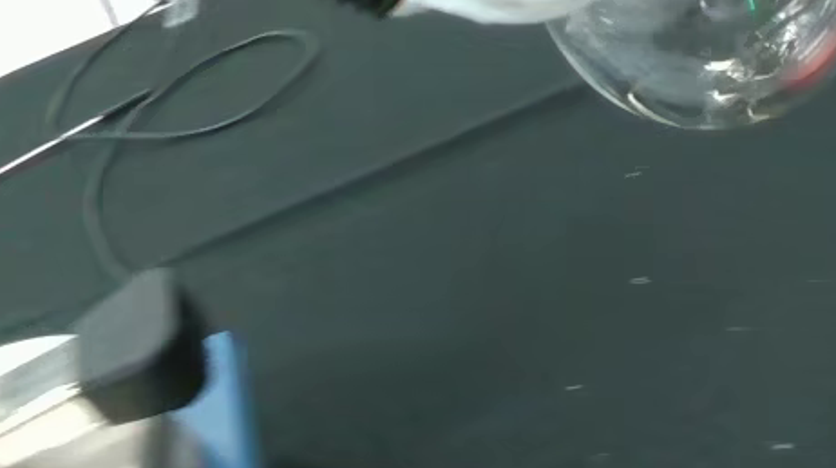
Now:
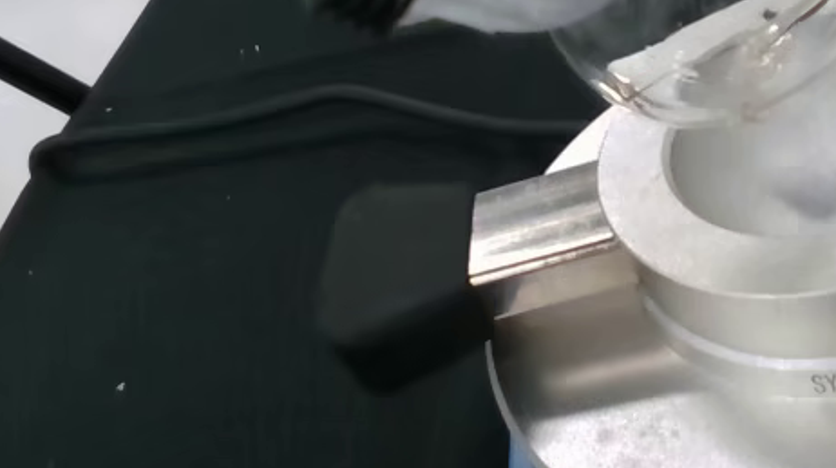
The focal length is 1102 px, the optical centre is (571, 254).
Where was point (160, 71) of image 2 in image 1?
out of view
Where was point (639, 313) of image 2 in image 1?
out of view
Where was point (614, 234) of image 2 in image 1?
out of view
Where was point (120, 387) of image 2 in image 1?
out of view
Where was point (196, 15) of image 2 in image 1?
out of view
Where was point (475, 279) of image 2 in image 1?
out of view
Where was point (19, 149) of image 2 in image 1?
out of view
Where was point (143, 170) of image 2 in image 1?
out of view
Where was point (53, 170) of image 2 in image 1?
out of view
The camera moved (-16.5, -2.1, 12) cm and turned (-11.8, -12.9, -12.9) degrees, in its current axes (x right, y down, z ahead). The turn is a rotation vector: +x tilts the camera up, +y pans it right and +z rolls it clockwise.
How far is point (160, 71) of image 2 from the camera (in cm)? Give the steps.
Same point in image 1: out of view, so can't triangulate
Depth by eye ~ 54.9 cm
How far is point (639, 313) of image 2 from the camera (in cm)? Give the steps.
Same point in image 1: out of view, so can't triangulate
Depth by eye ~ 21.2 cm
